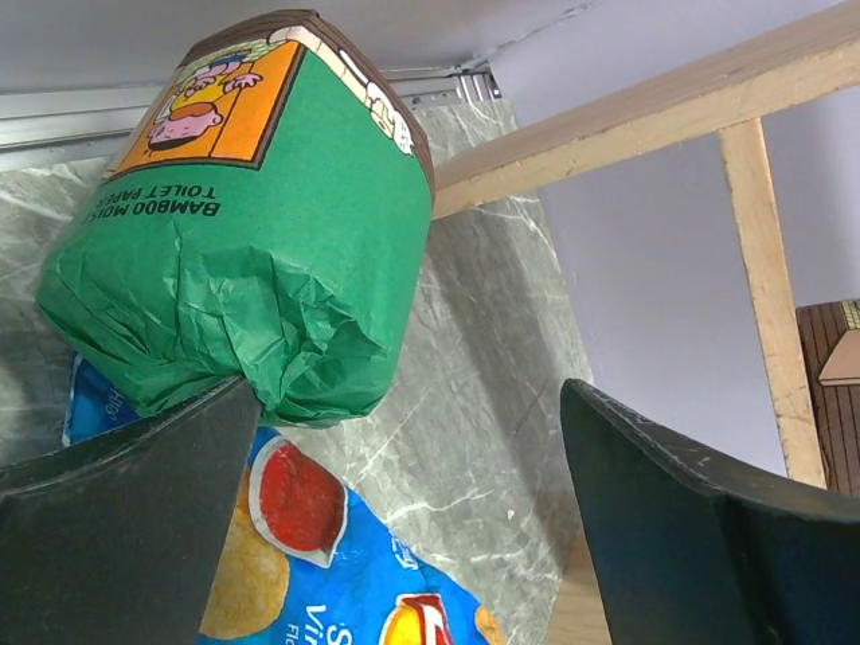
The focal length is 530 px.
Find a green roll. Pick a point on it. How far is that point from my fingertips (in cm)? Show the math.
Where the fingertips would meet: at (407, 388), depth: about 14.9 cm
Green roll: at (249, 241), depth: about 13.1 cm
Ahead = object depth - fingertip depth = 13.1 - 14.9 = -1.8 cm
Right of the fingertips: about -3.9 cm
Down from the fingertips: about -3.9 cm
Distance = sqrt(ahead^2 + right^2 + down^2) = sqrt((-1.8)^2 + (-3.9)^2 + (-3.9)^2) = 5.8 cm
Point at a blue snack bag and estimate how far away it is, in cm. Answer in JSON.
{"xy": [315, 571], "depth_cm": 21.7}
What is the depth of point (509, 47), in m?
0.535
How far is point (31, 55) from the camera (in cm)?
19.6
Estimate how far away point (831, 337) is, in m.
0.264
